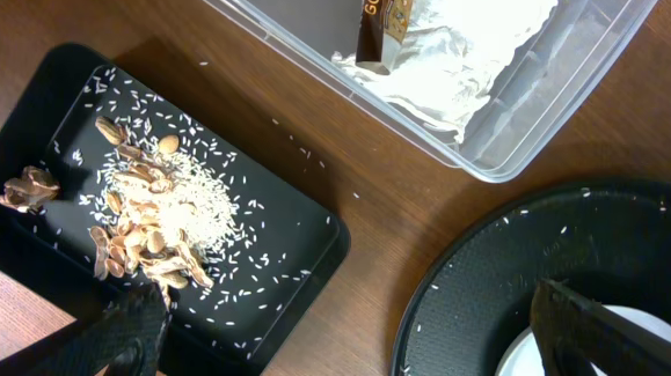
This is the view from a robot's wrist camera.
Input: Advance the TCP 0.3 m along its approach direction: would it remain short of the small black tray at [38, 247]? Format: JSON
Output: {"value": false}
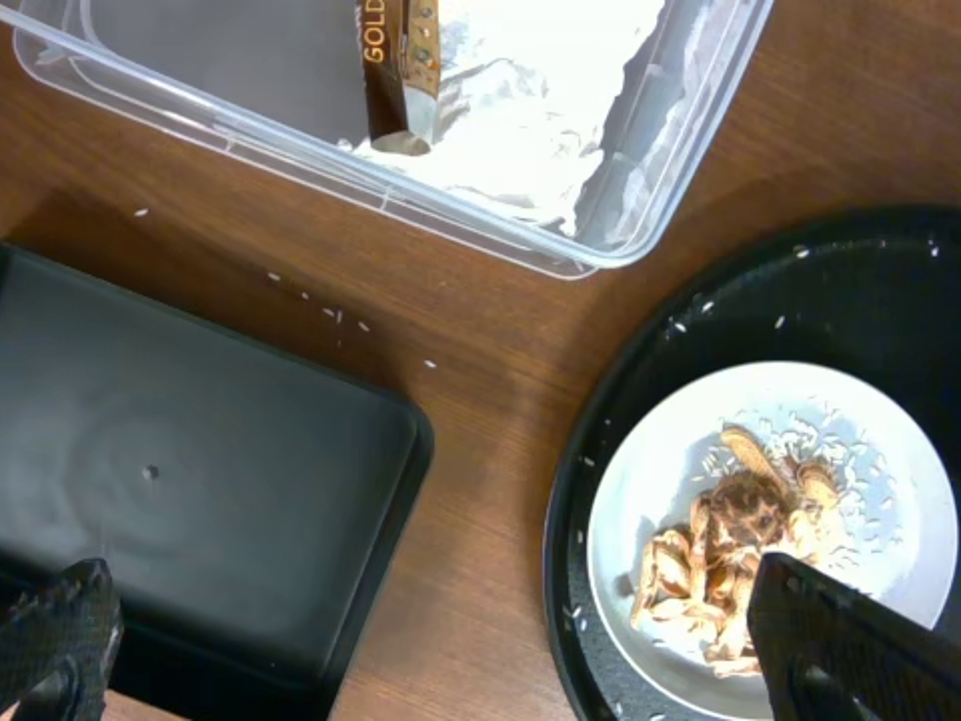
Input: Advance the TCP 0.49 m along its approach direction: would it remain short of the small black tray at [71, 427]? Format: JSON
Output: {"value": false}
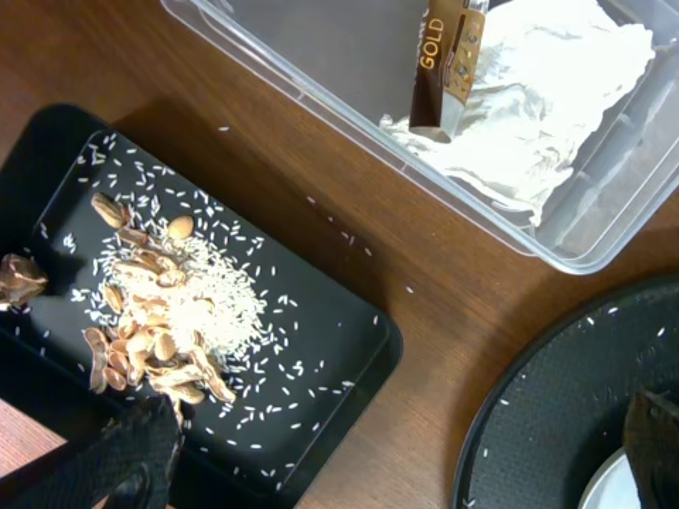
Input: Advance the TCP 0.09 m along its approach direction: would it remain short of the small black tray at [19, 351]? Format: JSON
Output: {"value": true}
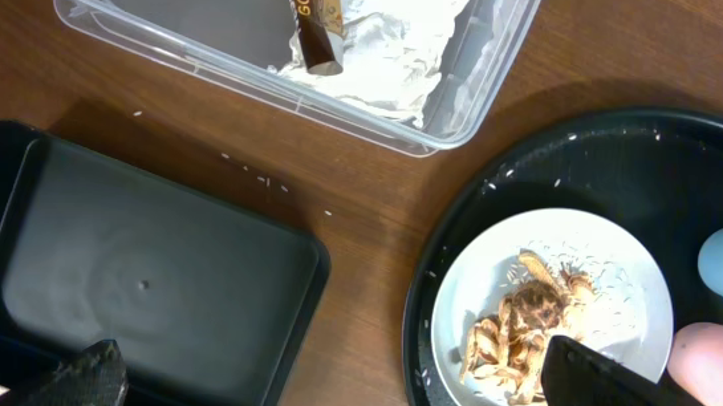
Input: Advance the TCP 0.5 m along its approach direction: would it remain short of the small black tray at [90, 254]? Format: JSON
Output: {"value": false}
